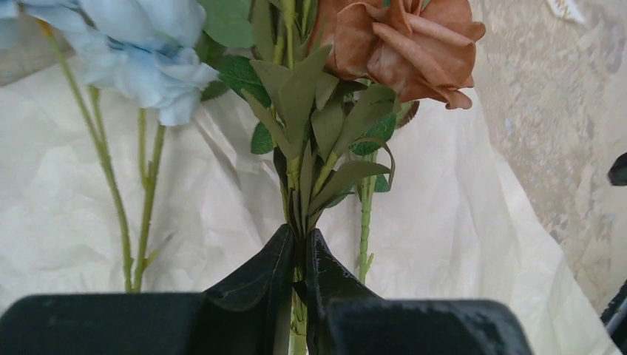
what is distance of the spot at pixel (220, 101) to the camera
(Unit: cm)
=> 20.5 centimetres
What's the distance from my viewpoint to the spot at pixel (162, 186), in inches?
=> 7.7 inches
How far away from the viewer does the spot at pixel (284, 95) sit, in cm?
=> 11.2 centimetres
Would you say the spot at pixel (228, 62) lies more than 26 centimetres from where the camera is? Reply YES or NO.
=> NO
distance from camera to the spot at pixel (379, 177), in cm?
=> 23.6 centimetres
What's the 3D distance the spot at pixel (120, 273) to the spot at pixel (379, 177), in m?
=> 0.180 metres
